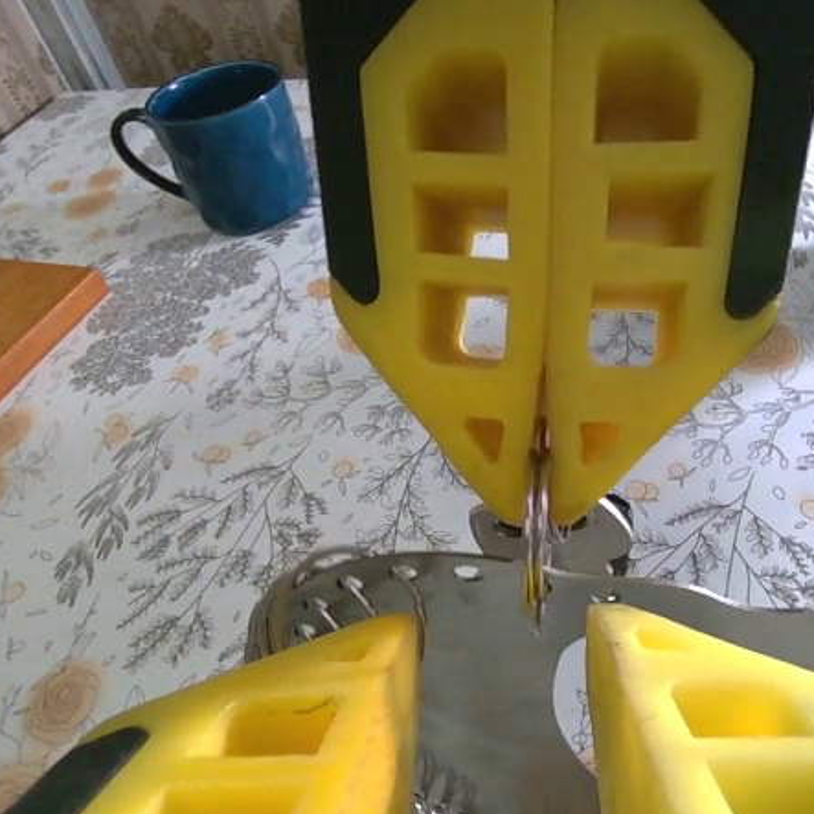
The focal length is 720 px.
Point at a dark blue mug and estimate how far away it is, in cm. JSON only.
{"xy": [223, 124], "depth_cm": 42.3}
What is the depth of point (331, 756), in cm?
6.0
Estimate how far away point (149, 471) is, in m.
0.34
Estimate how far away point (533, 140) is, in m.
0.07
